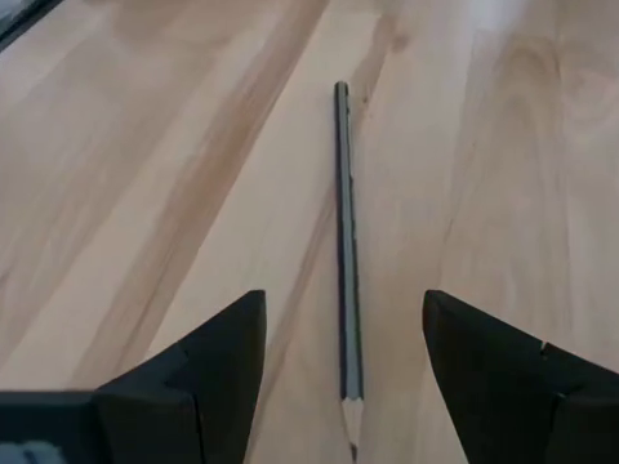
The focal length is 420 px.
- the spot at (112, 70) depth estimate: 24 cm.
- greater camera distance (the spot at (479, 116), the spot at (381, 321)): The spot at (479, 116).
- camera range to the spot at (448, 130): 20 cm.
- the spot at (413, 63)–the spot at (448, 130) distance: 6 cm.
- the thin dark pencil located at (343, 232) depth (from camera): 17 cm.
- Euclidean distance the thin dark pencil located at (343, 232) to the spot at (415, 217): 3 cm.
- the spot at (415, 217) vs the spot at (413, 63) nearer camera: The spot at (415, 217).
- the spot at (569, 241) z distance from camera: 16 cm.
